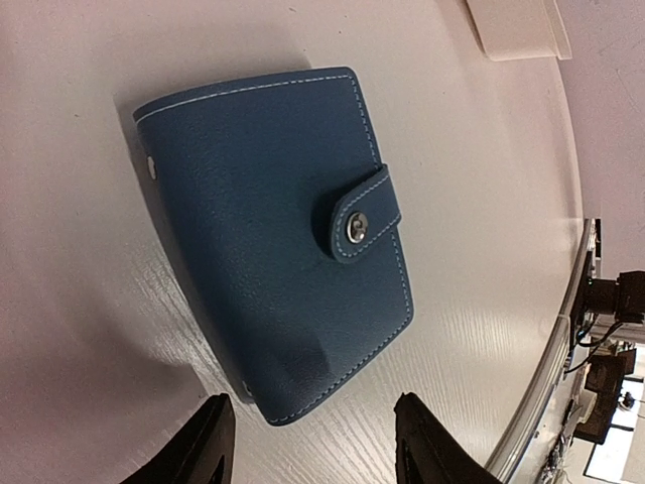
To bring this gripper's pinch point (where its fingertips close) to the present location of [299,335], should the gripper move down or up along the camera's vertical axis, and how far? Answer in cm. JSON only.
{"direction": "up", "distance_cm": 2.3}

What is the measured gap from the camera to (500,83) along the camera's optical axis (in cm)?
24.3

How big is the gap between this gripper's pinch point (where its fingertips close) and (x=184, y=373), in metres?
0.041

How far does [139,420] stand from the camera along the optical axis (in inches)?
3.43

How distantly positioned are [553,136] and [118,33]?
0.478 m

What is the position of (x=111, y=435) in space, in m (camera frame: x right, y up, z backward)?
(-0.062, -0.061, -0.081)

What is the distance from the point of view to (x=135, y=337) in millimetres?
88

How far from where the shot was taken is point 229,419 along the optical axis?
3.61 inches

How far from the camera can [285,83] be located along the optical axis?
9.5cm

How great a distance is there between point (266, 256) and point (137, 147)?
49mm

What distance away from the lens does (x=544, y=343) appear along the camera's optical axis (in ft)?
1.193

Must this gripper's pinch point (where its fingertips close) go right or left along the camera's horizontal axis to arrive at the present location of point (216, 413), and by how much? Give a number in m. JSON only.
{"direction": "left", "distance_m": 0.026}

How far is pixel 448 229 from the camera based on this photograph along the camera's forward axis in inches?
7.30

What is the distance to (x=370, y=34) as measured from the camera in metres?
0.143

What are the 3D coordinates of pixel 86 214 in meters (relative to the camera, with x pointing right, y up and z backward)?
(-0.061, 0.006, -0.079)

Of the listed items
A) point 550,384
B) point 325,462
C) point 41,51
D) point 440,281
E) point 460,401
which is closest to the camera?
point 41,51

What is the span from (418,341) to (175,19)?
0.180m

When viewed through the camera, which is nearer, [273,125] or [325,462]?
[273,125]

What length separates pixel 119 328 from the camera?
0.279 feet

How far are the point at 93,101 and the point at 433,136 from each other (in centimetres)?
16.1

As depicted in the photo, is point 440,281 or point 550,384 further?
point 550,384

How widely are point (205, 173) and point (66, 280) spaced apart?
4.9 cm

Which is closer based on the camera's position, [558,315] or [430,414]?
[430,414]

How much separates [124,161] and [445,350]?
0.193m

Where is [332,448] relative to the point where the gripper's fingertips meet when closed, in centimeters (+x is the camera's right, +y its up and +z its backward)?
(0.9, -4.4, -4.4)

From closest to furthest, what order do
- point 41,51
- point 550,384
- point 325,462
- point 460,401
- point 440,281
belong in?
point 41,51 < point 325,462 < point 440,281 < point 460,401 < point 550,384

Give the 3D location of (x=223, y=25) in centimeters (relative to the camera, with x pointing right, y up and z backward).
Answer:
(-3.1, 7.2, -10.0)
